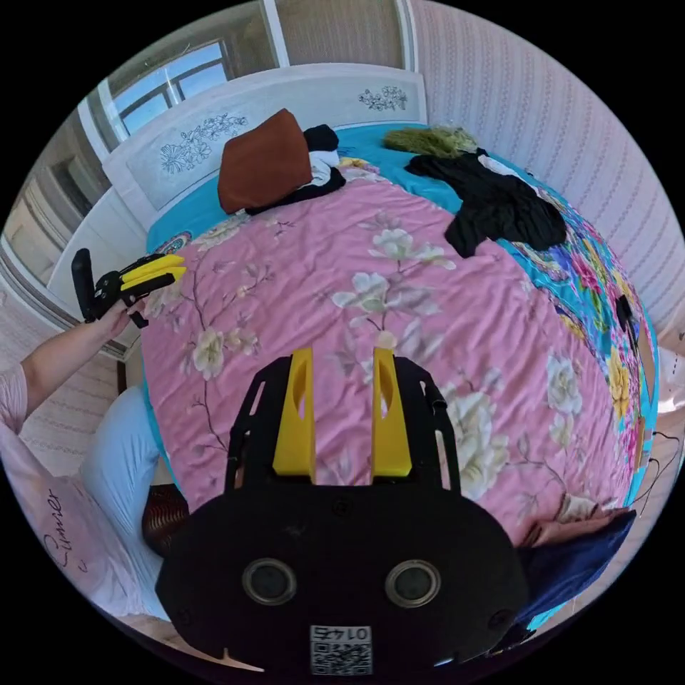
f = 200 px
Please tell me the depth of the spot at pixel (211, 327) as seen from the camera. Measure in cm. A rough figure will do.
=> 32 cm
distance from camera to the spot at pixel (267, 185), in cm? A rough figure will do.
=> 39 cm
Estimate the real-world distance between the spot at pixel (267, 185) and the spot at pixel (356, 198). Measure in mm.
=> 238 mm
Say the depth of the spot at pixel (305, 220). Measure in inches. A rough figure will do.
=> 15 in
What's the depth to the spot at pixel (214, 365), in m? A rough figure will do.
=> 0.29 m
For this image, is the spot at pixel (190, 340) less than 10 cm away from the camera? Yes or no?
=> no
